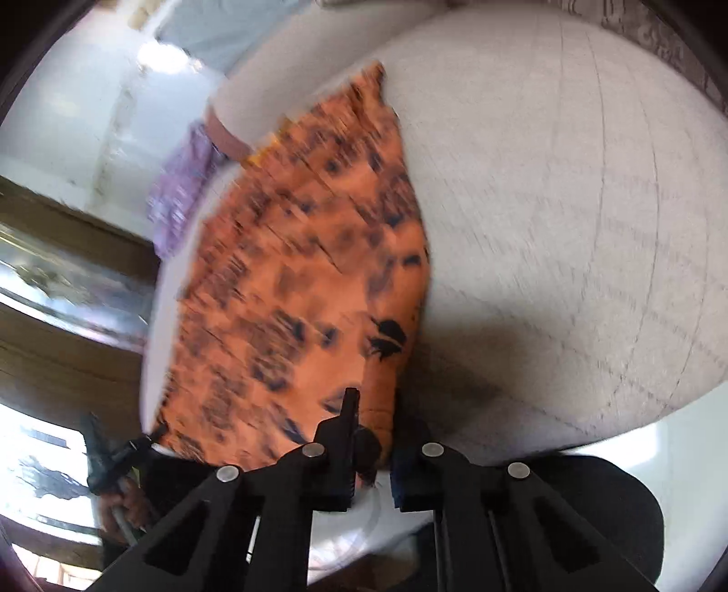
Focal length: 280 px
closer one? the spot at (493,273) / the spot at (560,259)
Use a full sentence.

In the depth comparison of the spot at (493,273) and the spot at (560,259), the closer one is the spot at (560,259).

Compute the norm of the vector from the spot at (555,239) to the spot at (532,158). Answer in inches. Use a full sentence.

In the real scene, the spot at (555,239) and the spot at (532,158) are separated by 2.5 inches, point to point.

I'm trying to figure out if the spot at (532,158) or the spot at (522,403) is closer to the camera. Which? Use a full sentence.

Comparing the spot at (532,158) with the spot at (522,403), the nearer to the camera is the spot at (522,403).

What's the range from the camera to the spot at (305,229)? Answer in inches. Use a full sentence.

In this image, the depth of the spot at (305,229) is roughly 9.8 inches.

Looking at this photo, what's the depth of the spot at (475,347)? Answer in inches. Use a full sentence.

The range from the camera to the spot at (475,347) is 5.3 inches.

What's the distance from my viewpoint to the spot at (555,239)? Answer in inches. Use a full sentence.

Along the camera's viewing axis, the spot at (555,239) is 4.7 inches out.

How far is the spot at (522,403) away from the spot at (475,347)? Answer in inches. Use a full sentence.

Taking depth into account, the spot at (522,403) and the spot at (475,347) are 1.5 inches apart.

